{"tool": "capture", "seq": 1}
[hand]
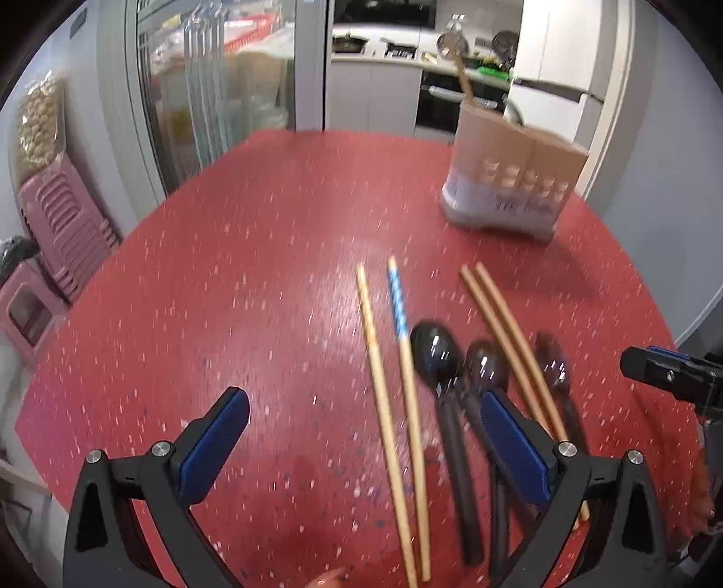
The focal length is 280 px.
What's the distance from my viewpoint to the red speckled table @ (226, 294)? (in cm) The camera is 21.4 centimetres from the red speckled table @ (226, 294).
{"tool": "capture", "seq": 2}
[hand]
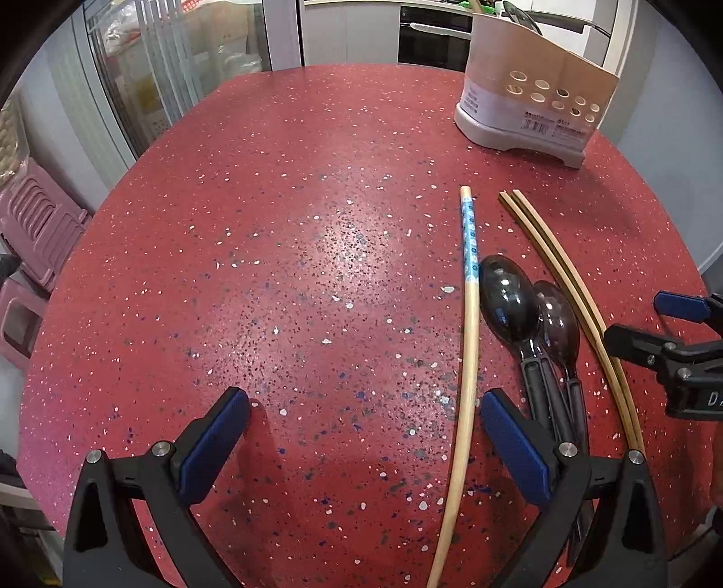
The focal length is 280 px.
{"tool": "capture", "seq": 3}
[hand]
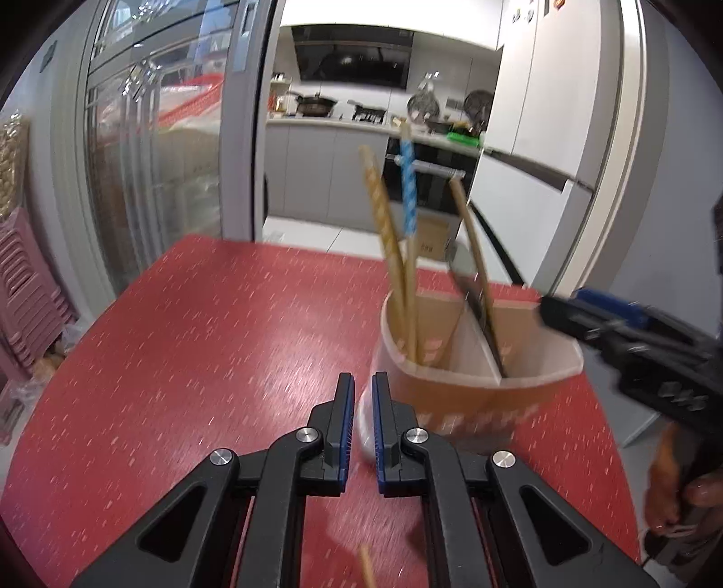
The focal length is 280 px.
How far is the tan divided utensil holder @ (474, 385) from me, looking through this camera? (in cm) Close to 14.0 centimetres.
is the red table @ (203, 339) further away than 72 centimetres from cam Nope.
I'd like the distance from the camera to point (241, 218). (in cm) I'd estimate 48.3 centimetres.
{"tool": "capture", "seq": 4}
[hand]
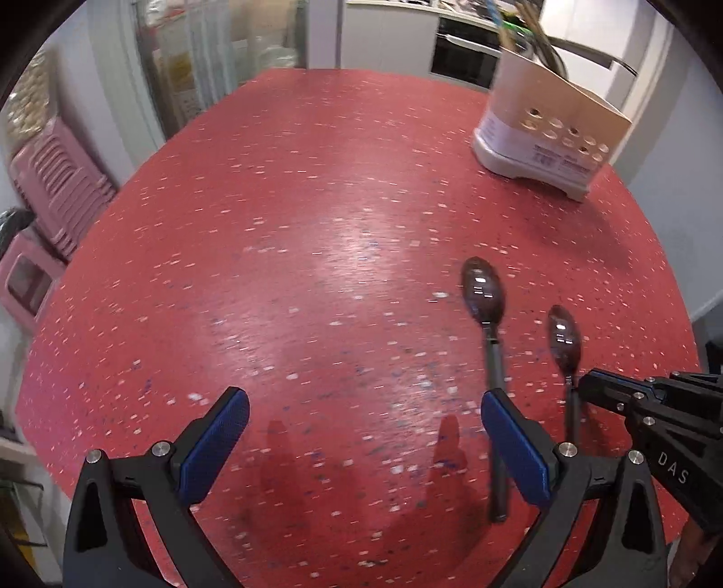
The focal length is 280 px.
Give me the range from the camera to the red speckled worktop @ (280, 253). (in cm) Depth: 17.5 centimetres.
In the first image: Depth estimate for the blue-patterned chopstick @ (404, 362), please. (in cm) Approximately 18.1 centimetres.
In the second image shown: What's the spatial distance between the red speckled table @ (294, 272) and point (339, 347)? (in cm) 5.0 centimetres
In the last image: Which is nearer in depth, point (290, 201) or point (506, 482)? Point (506, 482) is in front.
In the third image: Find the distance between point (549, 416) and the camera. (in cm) Somewhere near 27.0 centimetres.
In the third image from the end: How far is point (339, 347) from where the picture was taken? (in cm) Looks like 12.7 centimetres.
